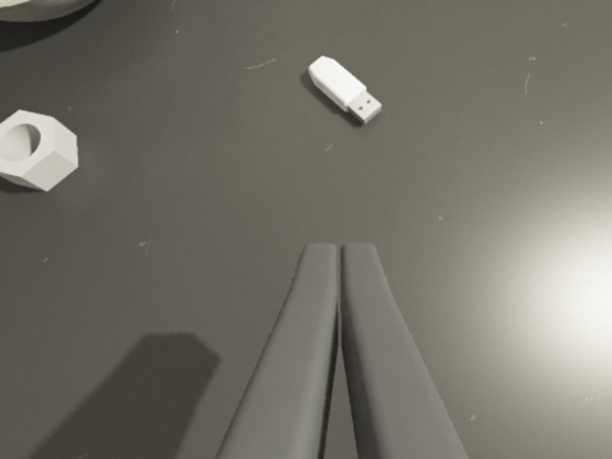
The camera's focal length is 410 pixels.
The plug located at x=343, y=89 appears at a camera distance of 20 cm.
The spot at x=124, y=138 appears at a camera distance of 22 cm.
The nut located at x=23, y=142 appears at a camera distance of 22 cm.
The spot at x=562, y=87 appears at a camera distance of 19 cm.
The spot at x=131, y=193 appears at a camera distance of 21 cm.
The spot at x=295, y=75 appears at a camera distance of 22 cm.
